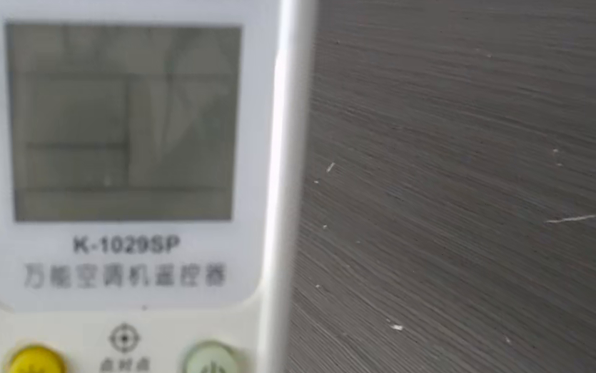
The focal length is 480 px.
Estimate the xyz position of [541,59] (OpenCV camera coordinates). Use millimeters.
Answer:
(171, -84, 484)

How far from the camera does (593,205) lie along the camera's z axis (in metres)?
0.383

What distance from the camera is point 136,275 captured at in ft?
0.193

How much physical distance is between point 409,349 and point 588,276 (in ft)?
0.331

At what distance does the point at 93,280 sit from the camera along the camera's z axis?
0.185ft

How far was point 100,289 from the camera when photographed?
0.187 ft

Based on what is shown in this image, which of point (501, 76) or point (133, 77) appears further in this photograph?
point (501, 76)

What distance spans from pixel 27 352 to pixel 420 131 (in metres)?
0.458

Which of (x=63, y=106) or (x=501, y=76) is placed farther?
(x=501, y=76)

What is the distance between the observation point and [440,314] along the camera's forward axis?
369 millimetres

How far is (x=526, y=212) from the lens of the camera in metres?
0.397

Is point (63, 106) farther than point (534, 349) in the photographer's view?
No

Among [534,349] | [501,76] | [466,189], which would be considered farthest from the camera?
[501,76]

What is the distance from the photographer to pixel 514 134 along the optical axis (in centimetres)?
44.4

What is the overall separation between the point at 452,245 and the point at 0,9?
14.97 inches

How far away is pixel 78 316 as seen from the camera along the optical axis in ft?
0.184

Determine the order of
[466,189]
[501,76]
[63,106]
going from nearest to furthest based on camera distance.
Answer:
[63,106] < [466,189] < [501,76]

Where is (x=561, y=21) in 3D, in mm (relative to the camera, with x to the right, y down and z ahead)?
(188, -113, 502)

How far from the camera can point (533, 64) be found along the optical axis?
0.485m

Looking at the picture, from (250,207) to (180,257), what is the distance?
0.43 inches

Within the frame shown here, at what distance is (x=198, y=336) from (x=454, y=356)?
0.313 m

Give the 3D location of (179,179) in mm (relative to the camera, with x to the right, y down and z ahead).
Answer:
(-15, -1, 60)

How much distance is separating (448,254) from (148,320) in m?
0.357
